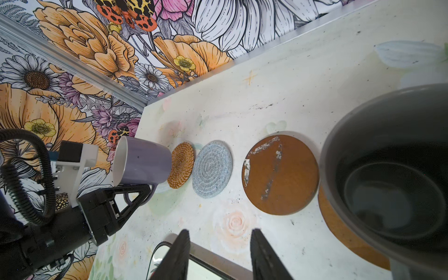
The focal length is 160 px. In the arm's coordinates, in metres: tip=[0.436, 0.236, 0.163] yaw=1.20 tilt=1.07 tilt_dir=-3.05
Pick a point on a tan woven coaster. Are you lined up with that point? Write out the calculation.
Tan woven coaster: pixel (181, 164)
Spot straight below the gripper: (292, 231)
Gap right in the image ≈ -0.230 m
Gap up in the image ≈ 0.135 m
Image right, in the arm's axes = (cos(yaw), sin(yaw)) = (cos(1.20), sin(1.20)) = (0.362, 0.932)
Image up, in the arm's axes = (-sin(yaw), cos(yaw)) = (-0.932, 0.362)
Move = gap right * image right + gap up * image up = -0.230 * (0.362, 0.932) + 0.135 * (-0.932, 0.362) = (-0.209, -0.165) m
Goal = tip + move = (0.436, 0.236) + (-0.209, -0.165) = (0.227, 0.071) m
Length of the move = sqrt((-0.209)^2 + (-0.165)^2) = 0.266 m
Lined up (within 0.02 m)? 0.266 >= 0.02, so no
